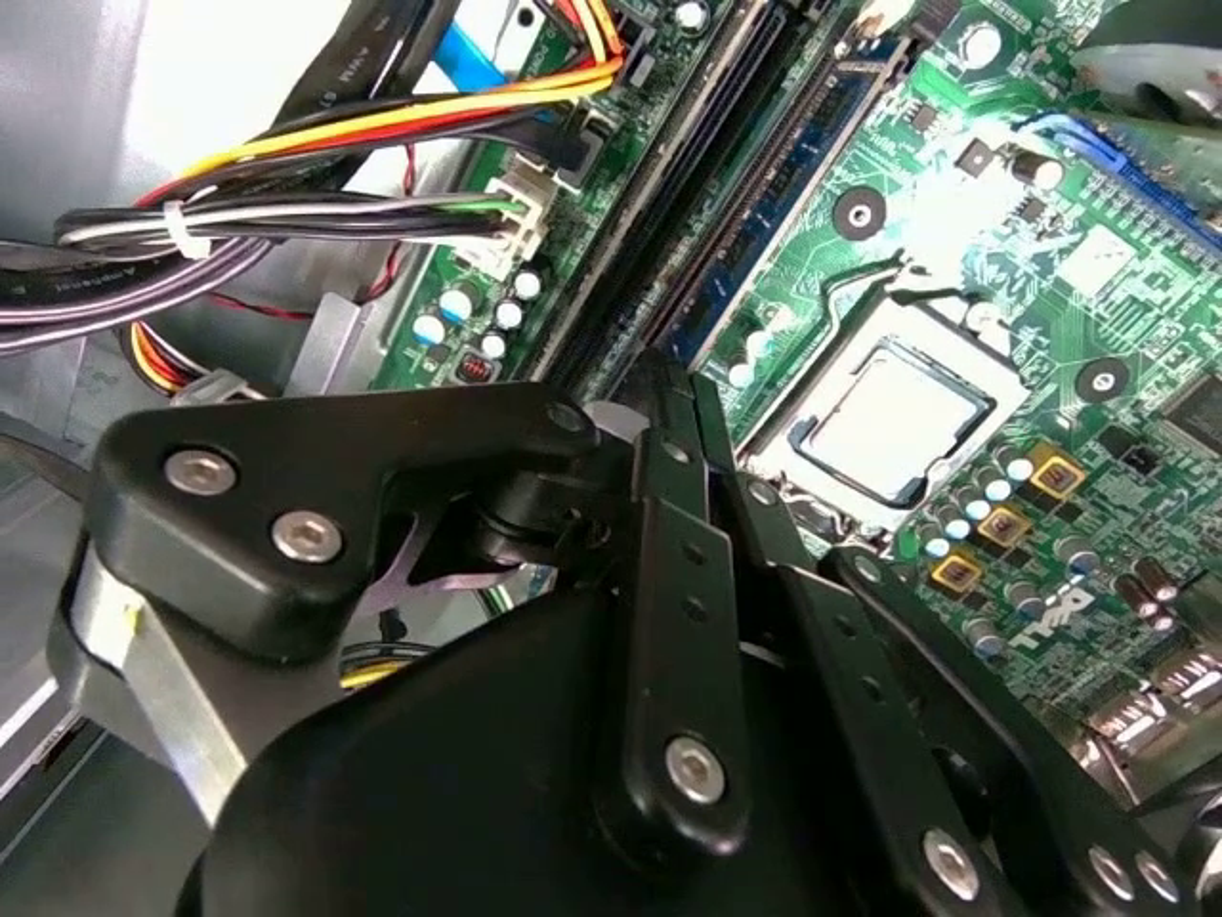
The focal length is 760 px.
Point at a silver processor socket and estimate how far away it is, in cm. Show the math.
Position in the image: (913, 383)
Edge pixels: (817, 499), (982, 303)
Size in pixels = √((982 - 817)² + (499 - 303)²) = 256 px
Physical size ≈ 6.3 cm
Distance = focal length × physical size / size in pixels = 760 × 6.3 / 256 = 18.7 cm
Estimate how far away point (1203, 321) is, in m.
0.175
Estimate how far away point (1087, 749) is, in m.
0.236
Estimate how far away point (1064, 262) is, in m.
0.172
